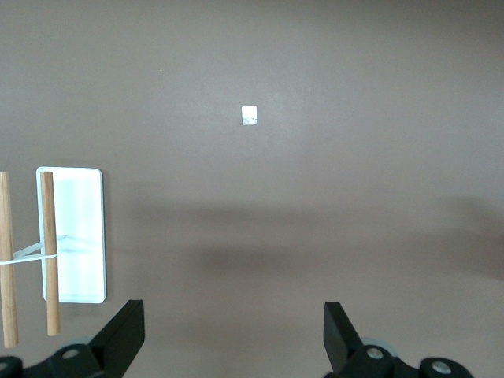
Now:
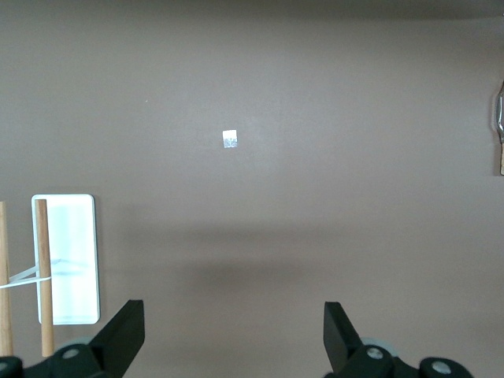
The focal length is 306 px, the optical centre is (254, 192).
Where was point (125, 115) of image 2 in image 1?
[137, 85]
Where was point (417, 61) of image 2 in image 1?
[458, 37]
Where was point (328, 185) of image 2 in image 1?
[351, 170]
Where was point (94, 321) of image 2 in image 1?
[101, 301]
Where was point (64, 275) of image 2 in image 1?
[70, 252]
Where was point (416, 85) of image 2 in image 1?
[455, 65]
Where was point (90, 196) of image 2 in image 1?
[98, 170]
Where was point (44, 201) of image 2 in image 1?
[50, 173]
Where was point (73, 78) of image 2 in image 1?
[82, 41]
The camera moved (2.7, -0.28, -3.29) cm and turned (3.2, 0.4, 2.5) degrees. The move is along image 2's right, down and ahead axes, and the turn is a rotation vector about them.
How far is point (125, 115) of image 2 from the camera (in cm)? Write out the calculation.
Same point in image 1: (137, 85)
Lens distortion: small
Corrected for the turn = (137, 85) rotated by (-3.2, -0.4, -2.5) degrees = (132, 109)
Shift in x = 132 − 125 = 7 px, too small to triangulate
Depth by eye ≈ 54.6 cm
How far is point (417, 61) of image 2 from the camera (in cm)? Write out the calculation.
Same point in image 1: (458, 37)
Lens distortion: small
Corrected for the turn = (458, 37) rotated by (-3.2, -0.4, -2.5) degrees = (443, 50)
Shift in x = 443 − 417 = 26 px
Pixels from centre = 443 − 254 = 189 px
Depth = (focal length × move right − pixels from centre × move ahead) ÷ shift = (306 × 2.7 − 189 × (-3.29)) ÷ 26 = (826.2 − (-621.81)) ÷ 26 = 1448.01 ÷ 26 = 55.7 cm
